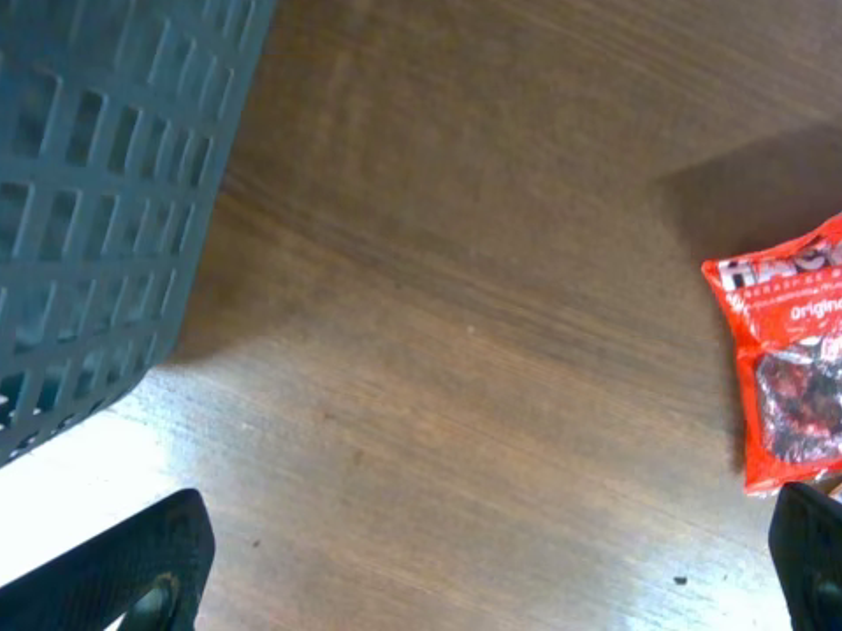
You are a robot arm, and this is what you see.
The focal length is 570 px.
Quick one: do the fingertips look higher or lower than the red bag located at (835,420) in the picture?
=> In the picture, the fingertips appear lower than the red bag located at (835,420).
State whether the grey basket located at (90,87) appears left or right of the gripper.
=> Left, no doubt.
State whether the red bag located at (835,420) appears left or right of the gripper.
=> Right, no doubt.
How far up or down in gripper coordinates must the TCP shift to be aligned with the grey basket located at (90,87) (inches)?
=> The gripper should go 2 in up.
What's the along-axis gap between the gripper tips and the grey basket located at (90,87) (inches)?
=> 6 in from the fingertips.
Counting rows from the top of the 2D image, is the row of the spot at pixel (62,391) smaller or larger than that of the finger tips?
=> The row number is smaller for the spot at pixel (62,391).
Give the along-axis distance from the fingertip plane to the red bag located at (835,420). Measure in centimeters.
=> 18 cm in the pointing direction.
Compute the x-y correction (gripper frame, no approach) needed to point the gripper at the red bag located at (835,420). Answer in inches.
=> Shift 7 in right and 5 in down.
